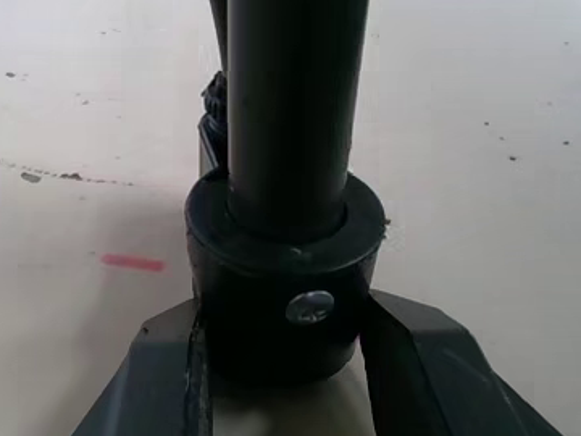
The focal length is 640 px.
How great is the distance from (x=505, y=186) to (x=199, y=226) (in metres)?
0.09

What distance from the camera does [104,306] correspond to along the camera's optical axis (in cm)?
10.8

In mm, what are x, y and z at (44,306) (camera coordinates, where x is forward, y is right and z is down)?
(107, -43, 15)

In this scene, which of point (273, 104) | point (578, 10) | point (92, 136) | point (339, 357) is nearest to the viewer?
point (273, 104)

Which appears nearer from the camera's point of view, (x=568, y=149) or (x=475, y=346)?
(x=475, y=346)

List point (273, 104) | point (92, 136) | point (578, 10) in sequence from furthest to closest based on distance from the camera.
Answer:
point (578, 10), point (92, 136), point (273, 104)

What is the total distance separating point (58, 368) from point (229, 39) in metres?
0.06

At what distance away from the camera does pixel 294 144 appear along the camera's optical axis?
7.4 cm

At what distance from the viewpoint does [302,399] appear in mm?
100

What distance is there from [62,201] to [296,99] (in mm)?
72

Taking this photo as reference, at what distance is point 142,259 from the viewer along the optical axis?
4.61 inches

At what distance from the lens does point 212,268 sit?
8.3 centimetres

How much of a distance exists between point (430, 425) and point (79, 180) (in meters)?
0.09

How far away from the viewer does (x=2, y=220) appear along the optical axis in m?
0.12

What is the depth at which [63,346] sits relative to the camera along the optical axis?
0.332 ft

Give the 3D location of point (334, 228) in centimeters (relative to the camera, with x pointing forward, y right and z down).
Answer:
(8.4, 0.6, 0.1)

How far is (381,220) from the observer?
8.6cm

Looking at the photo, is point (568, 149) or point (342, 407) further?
point (568, 149)

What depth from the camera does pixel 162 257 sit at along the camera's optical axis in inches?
4.65

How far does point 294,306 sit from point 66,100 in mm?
93

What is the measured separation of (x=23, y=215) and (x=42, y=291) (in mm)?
20

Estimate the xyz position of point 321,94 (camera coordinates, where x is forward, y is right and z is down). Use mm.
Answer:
(71, 3, -13)
